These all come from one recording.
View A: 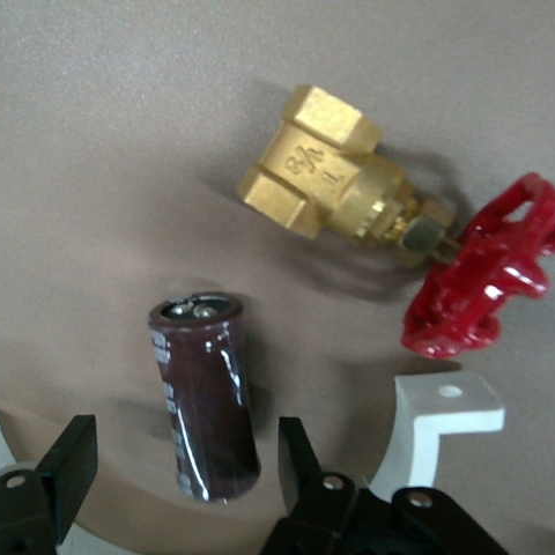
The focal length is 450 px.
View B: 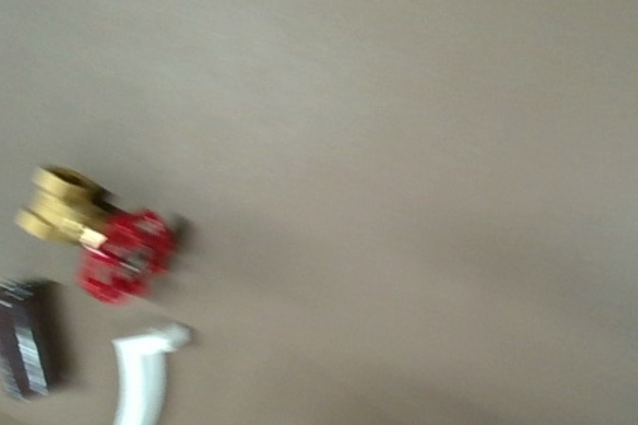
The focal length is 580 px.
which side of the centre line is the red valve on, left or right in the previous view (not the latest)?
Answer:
Right.
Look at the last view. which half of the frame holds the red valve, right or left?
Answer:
Left.
